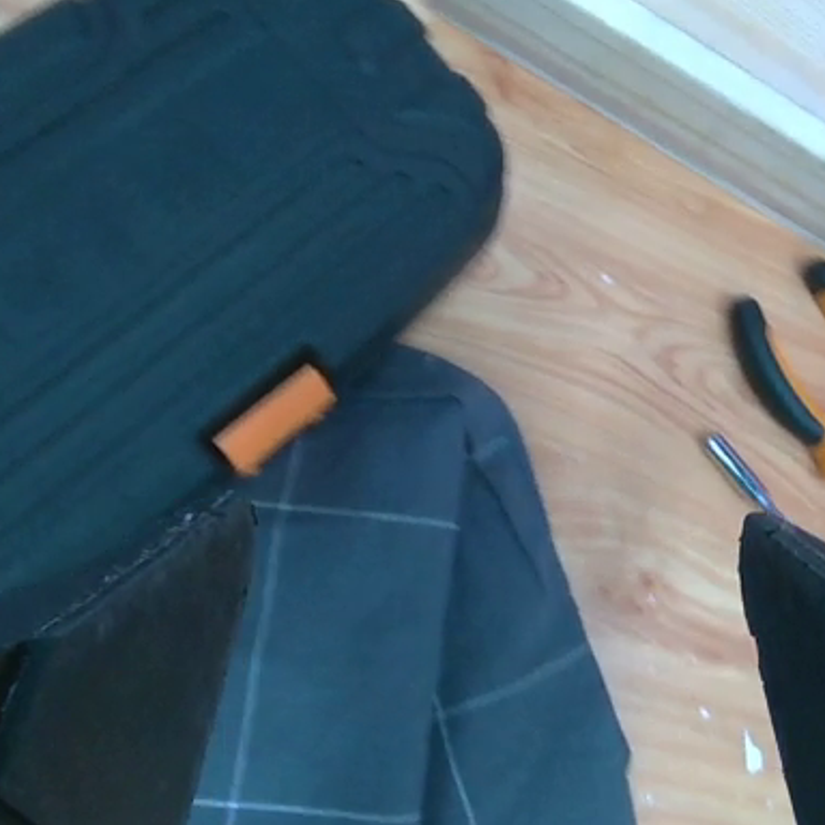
To reach the black case located at [99, 308], does the grey checked cloth located at [422, 737] need to go left or right, judging by the image?
left

is the black case located at [99, 308] down or up from the grey checked cloth located at [422, 737] in the frame
up

Is 140 mm of forward travel enough to carry the fingertips beyond the point where they line up with the black case located at [99, 308]?
yes

